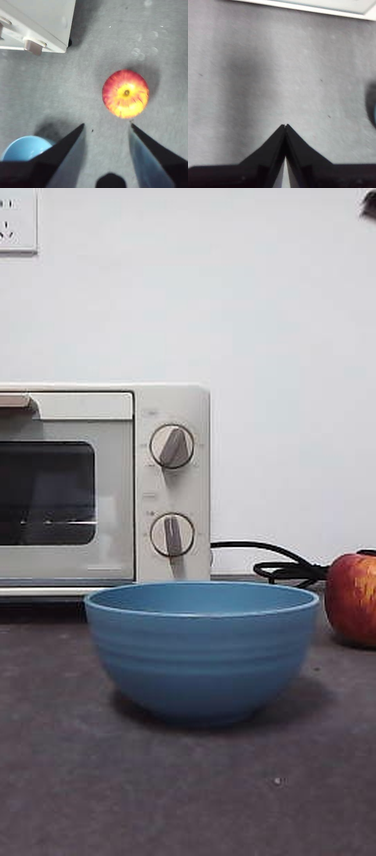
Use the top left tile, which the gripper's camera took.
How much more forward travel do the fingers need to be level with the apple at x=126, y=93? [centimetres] 12.7 cm
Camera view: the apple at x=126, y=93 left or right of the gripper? right
